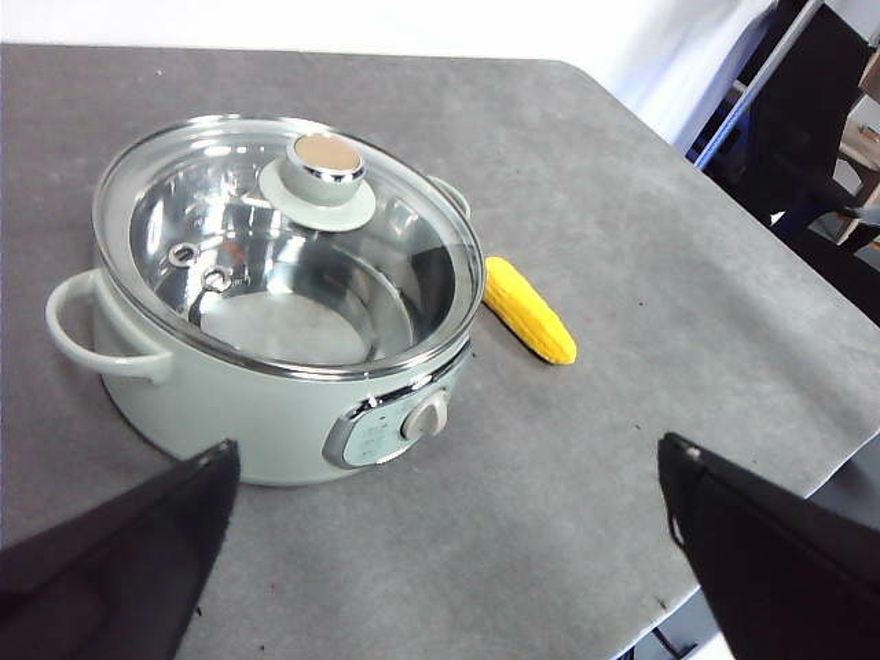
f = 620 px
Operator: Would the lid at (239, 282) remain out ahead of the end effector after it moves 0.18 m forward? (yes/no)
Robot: yes
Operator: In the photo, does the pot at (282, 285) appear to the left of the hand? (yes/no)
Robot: yes
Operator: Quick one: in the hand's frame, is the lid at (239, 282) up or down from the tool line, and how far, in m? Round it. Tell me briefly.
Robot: Move 0.07 m down.
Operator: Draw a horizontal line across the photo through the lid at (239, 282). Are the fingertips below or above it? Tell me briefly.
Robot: The fingertips appear below the lid at (239, 282) in the photo.
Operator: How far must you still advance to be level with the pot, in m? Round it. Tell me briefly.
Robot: Approx. 0.38 m.
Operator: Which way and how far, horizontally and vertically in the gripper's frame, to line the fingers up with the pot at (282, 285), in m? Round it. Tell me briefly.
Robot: Move the gripper 0.14 m left and 0.07 m down.
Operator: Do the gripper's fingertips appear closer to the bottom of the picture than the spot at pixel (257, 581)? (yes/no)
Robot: No.
